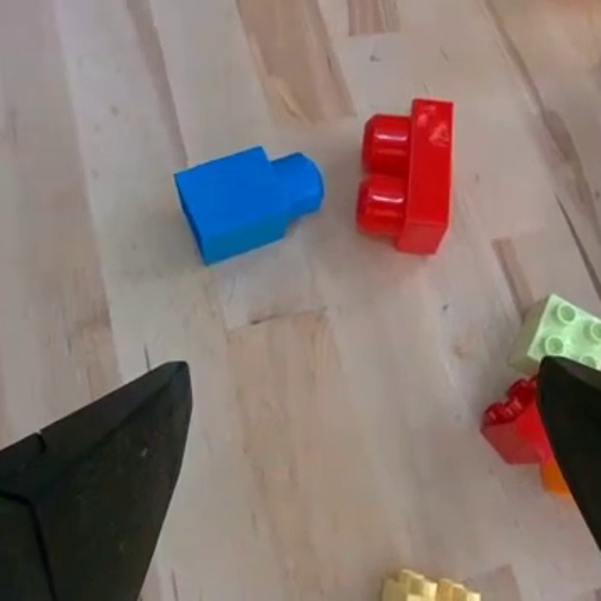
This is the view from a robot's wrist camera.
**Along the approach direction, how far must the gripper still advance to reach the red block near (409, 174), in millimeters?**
140 millimeters

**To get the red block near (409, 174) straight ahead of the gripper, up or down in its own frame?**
up

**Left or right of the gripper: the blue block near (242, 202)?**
left

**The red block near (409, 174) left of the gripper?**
no

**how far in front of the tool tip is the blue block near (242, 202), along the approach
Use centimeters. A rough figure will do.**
12 centimeters

